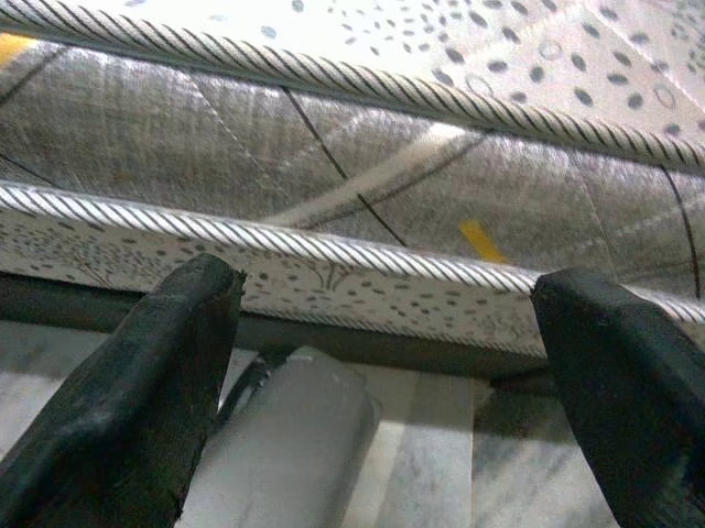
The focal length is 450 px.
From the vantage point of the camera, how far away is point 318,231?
0.185 meters

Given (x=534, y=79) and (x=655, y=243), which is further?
(x=655, y=243)

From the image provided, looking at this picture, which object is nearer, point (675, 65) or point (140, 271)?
point (675, 65)

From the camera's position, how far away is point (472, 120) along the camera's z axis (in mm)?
151

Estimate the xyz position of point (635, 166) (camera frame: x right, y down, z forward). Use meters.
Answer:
(0.101, -0.033, 0.162)

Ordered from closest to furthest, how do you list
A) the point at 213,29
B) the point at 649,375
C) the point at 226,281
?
1. the point at 649,375
2. the point at 226,281
3. the point at 213,29

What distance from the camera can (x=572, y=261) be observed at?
0.194m

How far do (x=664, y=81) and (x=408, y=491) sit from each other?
471mm

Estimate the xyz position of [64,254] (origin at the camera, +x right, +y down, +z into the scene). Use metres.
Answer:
(-0.152, -0.003, 0.236)

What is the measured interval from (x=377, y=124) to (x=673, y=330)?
4.29 inches

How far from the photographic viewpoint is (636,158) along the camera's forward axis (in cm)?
16.2

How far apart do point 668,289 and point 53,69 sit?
0.820 ft

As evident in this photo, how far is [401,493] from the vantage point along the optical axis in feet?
1.642

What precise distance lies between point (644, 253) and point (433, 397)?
396 millimetres

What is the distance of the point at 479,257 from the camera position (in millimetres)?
194

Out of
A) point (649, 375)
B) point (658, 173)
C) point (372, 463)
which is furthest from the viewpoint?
point (372, 463)

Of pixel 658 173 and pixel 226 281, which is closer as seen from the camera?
pixel 226 281

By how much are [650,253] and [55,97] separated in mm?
227

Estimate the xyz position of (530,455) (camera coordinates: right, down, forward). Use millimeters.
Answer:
(211, 235, 536)

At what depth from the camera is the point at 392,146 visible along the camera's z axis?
0.157 metres

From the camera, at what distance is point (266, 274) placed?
0.223m

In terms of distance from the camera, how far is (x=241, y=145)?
158 mm

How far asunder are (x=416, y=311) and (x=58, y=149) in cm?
18.5
